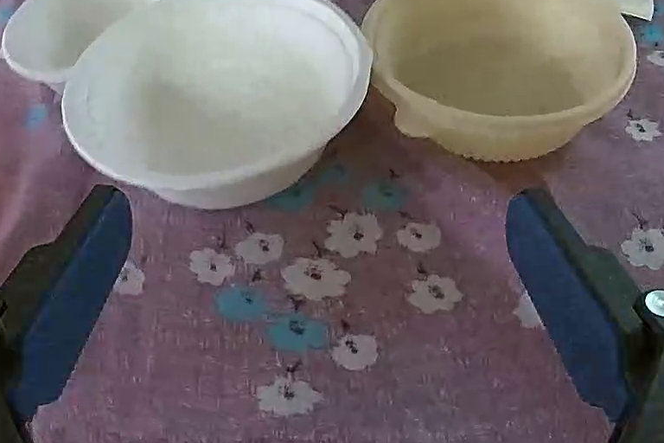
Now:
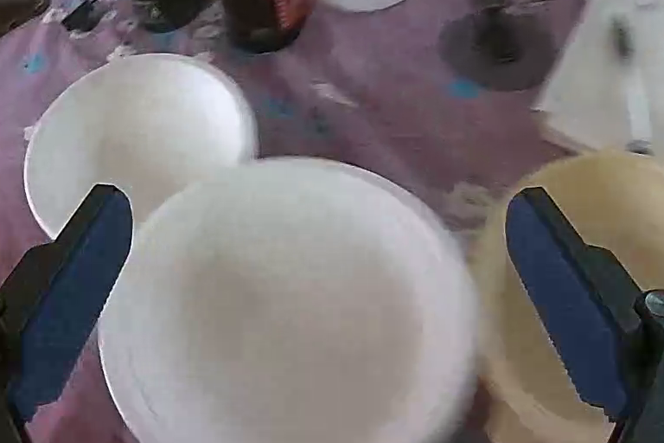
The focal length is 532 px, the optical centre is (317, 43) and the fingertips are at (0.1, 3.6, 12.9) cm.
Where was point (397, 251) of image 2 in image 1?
[301, 23]
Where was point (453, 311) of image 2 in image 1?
[350, 50]
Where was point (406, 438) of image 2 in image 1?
[318, 136]
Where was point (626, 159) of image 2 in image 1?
out of view
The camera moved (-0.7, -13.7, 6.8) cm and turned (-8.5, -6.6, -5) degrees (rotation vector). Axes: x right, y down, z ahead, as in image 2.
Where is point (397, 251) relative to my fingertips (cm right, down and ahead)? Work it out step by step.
Same point in image 1: (301, 23)
Lens distortion: noticeable, but triangulation still works here
With the camera's turn undone = (301, 23) rotated by (8.5, 6.6, 5) degrees = (368, -56)
Parallax in y = -56 − 251 = -307 px
Pixels from centre = -56 − 43 = -99 px
Depth = (focal length × move down − pixels from centre × move ahead) / parallax = (532 × (-13.7) − (-99) × 6.8) / (-307) = (-7288.4 − (-673.2)) / (-307) = -6615.2 / (-307) = 21.5 cm
Right of the camera ≈ 3.4 cm
Down from the camera ≈ 9.0 cm
Offset = (right, down, depth) − fingertips = (3.4, 9.0, 21.5) − (0.1, 3.6, 12.9) = (3.3, 5.4, 8.6) cm
Would the fingertips close on that exact spot? no
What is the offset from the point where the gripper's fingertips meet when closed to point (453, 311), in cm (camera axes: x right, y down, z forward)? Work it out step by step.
Same point in image 1: (350, 50)
Lens distortion: too large to triangulate
Depth by eye ≈ 18.5 cm
Right of the camera ≈ 5.3 cm
Down from the camera ≈ 10.5 cm
Offset = (right, down, depth) − fingertips = (5.3, 10.5, 18.5) − (0.1, 3.6, 12.9) = (5.2, 6.9, 5.6) cm
Would the fingertips close on that exact spot? no
